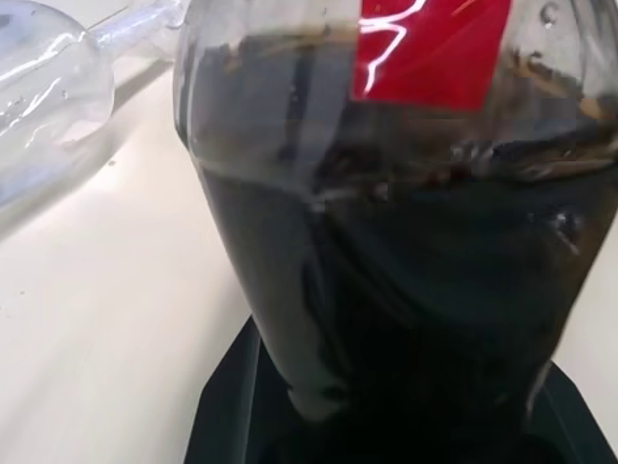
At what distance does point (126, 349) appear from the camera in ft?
0.564

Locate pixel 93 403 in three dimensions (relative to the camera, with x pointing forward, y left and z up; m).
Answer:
(0.157, 0.065, -0.052)

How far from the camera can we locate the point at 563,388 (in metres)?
0.072

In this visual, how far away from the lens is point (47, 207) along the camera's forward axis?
8.92 inches

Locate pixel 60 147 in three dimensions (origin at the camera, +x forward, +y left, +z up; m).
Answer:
(0.223, 0.107, 0.037)

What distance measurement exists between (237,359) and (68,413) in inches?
4.27

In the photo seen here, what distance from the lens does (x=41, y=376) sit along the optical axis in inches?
6.45

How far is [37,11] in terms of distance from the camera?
0.210 metres

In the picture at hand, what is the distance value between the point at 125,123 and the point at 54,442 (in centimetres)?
17.5

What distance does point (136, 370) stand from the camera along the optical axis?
0.166 meters

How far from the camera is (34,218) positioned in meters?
0.221

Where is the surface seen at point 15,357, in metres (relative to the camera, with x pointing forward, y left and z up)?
(0.170, 0.096, -0.041)

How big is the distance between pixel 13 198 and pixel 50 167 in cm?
2.0

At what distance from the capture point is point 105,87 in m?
0.232

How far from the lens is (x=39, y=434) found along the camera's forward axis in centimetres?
14.9
